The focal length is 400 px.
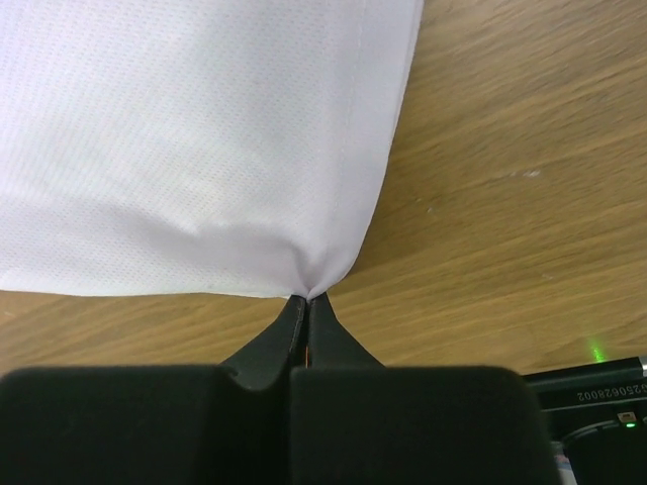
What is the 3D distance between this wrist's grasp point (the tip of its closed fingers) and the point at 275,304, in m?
0.024

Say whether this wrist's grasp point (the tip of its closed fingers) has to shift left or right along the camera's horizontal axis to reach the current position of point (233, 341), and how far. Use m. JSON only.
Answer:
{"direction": "left", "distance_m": 0.039}

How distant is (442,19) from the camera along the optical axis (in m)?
0.088

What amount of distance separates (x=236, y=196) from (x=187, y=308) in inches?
2.87

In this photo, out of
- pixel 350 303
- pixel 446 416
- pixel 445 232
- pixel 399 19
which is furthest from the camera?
pixel 350 303

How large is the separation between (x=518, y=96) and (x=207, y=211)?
0.314ft

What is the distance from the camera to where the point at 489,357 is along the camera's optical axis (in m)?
0.186

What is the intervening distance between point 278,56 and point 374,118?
0.095 feet

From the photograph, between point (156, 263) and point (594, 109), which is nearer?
point (594, 109)

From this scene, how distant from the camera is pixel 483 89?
0.321ft

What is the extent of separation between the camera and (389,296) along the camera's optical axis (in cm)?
15.8

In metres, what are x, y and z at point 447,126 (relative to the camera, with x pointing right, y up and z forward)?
(0.032, 0.031, 0.106)

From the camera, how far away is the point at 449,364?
7.58 inches

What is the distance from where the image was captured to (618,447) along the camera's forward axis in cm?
18.6

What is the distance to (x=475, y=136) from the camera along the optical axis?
0.107 m

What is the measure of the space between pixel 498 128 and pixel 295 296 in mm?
81

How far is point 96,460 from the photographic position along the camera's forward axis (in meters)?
0.030

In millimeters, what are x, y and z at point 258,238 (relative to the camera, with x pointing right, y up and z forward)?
(-23, 2, 135)

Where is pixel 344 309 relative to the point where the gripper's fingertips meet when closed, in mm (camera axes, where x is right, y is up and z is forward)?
(14, -8, 17)

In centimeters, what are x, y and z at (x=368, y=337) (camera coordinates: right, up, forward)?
(1.9, -4.2, 18.1)

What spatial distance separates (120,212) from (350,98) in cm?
8.6

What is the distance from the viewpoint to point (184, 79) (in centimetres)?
10.0

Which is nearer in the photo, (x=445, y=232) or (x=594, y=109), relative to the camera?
(x=594, y=109)

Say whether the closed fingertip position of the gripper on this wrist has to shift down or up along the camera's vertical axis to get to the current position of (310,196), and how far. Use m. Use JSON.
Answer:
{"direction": "up", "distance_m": 0.034}

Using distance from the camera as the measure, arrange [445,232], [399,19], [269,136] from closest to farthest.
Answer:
[399,19] → [269,136] → [445,232]

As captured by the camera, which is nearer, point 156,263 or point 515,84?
point 515,84

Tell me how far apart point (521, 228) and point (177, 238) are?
117 millimetres
